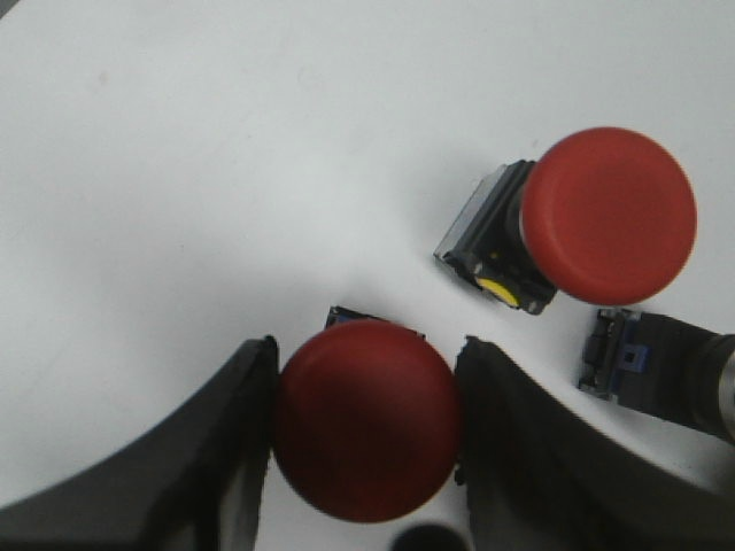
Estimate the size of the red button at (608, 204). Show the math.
True size ≈ 3.8 cm
Edge pixels: (608, 127), (608, 304)
Size in the image = 304 - 127 = 177 px
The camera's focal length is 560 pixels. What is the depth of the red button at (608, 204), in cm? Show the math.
Distance from the camera = focal length * true size / size in the image = 560 * 3.8 / 177 = 12.0 cm
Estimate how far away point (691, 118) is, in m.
0.21
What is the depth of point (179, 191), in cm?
18.1
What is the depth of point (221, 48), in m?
0.19
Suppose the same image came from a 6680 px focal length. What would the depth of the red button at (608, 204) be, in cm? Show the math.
Distance from the camera = focal length * true size / size in the image = 6680 * 3.8 / 177 = 143.4 cm
